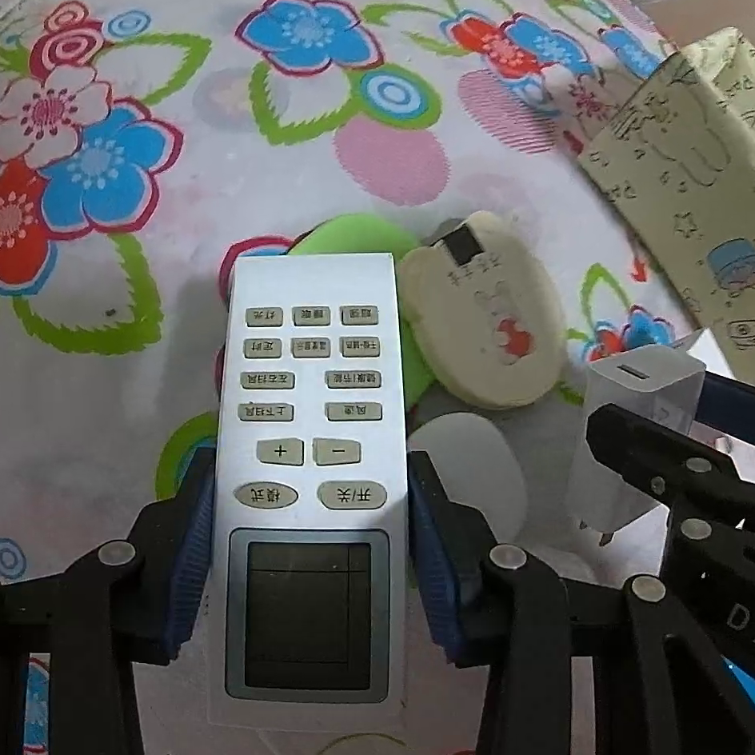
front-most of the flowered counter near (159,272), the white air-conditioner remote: white air-conditioner remote
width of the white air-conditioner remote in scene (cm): 4.3
